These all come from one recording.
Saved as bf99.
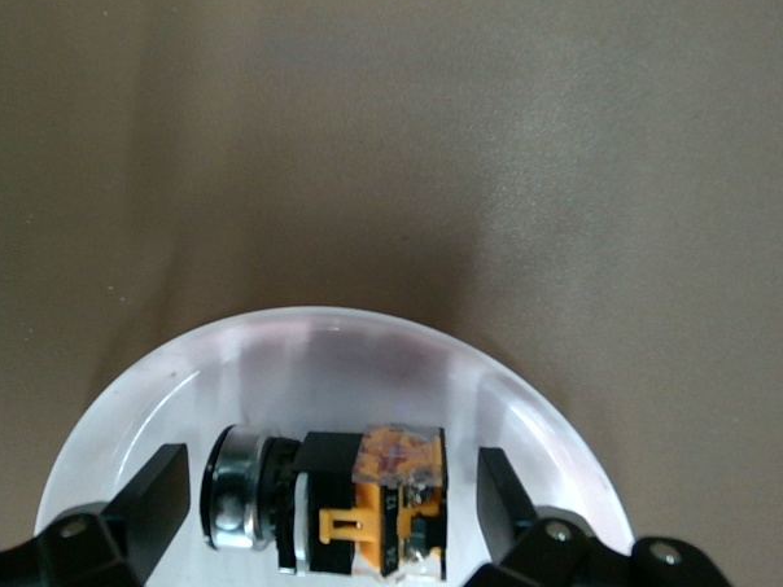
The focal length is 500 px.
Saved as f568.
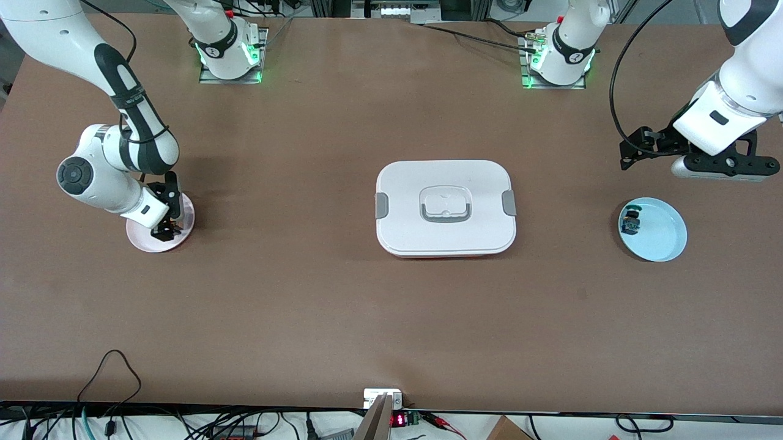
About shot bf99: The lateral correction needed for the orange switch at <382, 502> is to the right.
